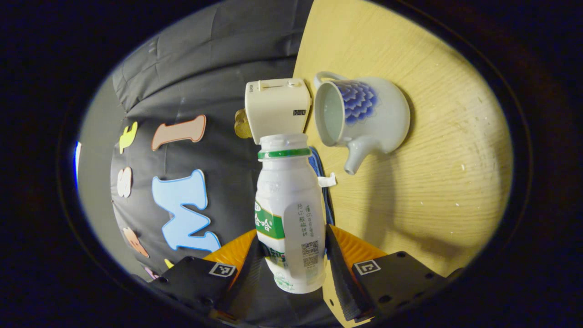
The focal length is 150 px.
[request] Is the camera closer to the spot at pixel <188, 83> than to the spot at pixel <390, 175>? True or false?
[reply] false
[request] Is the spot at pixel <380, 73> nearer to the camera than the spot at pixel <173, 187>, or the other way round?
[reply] the spot at pixel <380, 73>
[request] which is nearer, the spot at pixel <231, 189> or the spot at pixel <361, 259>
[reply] the spot at pixel <361, 259>
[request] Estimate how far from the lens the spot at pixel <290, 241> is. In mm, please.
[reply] 86 millimeters
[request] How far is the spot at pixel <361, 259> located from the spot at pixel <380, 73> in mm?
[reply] 199 millimeters
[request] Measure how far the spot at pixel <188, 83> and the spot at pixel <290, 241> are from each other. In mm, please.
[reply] 814 millimeters
